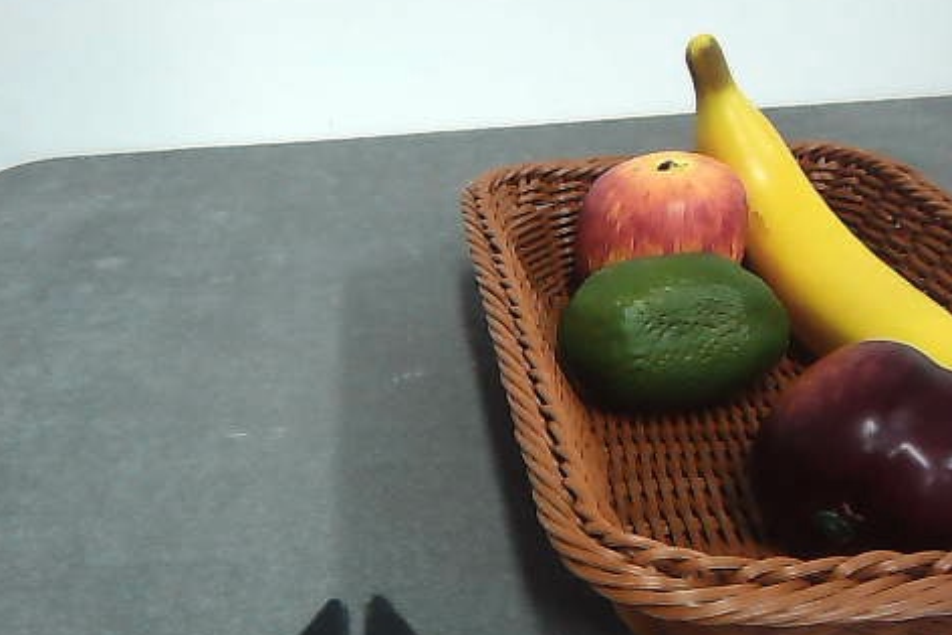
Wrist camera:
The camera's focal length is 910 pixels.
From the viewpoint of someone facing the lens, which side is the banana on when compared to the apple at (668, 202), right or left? left
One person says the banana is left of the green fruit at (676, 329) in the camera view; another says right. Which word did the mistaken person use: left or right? left
